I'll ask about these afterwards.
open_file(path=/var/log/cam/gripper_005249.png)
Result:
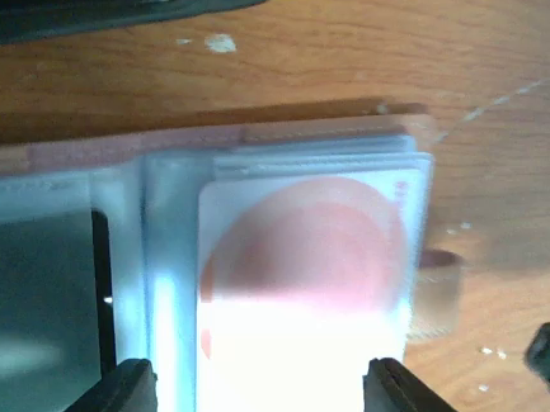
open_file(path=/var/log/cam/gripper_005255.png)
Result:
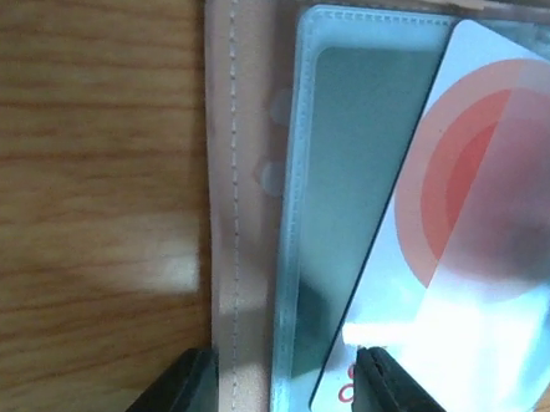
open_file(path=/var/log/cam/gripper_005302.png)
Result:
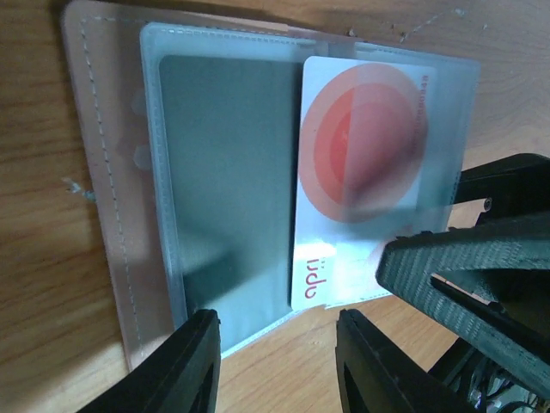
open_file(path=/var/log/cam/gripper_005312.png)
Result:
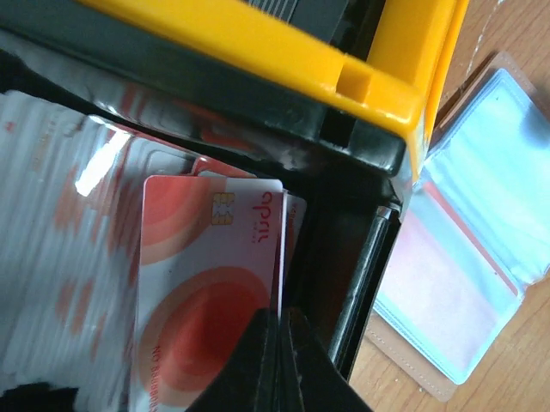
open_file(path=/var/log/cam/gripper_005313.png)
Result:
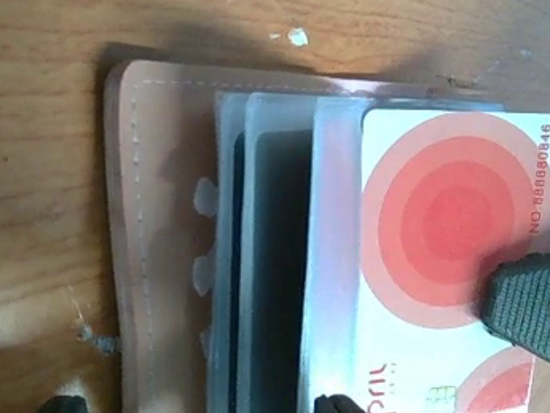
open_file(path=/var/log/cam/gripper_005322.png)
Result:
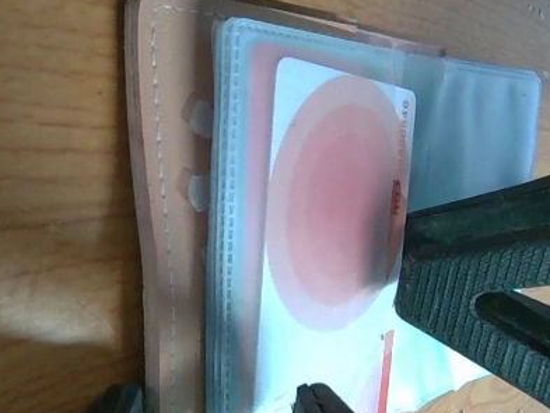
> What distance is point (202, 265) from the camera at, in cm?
9.5
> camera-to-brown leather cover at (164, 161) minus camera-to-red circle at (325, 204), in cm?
-2.1
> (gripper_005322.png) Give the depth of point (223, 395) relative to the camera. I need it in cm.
9.6
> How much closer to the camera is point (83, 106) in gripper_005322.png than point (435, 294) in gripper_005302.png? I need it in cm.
2.2
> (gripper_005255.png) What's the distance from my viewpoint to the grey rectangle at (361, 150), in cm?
9.2
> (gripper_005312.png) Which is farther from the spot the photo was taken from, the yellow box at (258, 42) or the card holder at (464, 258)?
card holder
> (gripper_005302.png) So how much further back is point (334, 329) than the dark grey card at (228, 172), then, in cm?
7.0
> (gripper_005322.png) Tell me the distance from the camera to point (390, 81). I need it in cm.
12.6
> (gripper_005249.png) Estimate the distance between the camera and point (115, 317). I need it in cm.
9.2
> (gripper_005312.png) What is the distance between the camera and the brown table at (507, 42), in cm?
17.6
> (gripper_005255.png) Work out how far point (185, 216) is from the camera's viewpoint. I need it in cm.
8.7
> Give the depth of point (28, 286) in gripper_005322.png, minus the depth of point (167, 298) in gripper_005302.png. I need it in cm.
-2.3
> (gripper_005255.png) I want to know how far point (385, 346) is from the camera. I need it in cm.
10.8
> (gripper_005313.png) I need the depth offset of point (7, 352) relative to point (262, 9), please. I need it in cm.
-3.7
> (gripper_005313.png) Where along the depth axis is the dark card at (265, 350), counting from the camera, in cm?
10.9
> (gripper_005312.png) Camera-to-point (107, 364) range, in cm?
11.0
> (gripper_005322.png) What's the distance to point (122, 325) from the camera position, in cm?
9.2
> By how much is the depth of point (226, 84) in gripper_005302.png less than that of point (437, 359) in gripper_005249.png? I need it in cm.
9.3
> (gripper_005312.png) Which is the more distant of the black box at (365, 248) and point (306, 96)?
black box at (365, 248)
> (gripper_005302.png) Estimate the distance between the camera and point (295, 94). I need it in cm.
10.3
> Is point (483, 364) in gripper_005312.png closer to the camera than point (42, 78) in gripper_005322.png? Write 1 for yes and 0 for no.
0
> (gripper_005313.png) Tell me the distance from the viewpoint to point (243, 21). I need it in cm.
11.7
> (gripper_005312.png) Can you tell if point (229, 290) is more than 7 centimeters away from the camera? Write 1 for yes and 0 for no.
1
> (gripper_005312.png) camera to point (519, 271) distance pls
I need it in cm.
17.6
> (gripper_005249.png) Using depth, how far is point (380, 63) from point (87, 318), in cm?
8.7
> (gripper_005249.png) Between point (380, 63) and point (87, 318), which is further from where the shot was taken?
point (380, 63)
